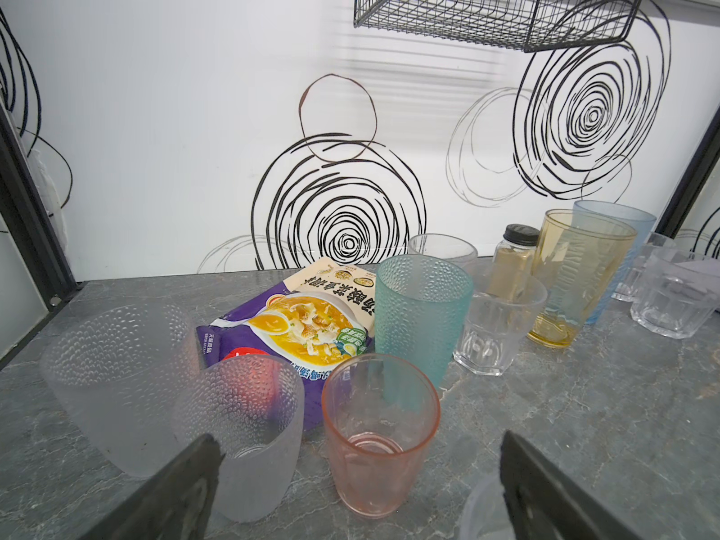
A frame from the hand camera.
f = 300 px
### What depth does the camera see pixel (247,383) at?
About 21.7 cm.

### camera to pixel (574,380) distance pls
31.7 cm, roughly.

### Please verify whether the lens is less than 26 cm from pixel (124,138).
no

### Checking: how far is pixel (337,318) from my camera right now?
Estimated at 34.8 cm.

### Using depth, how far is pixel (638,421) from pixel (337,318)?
The distance is about 30.3 cm.

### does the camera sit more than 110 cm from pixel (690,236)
no

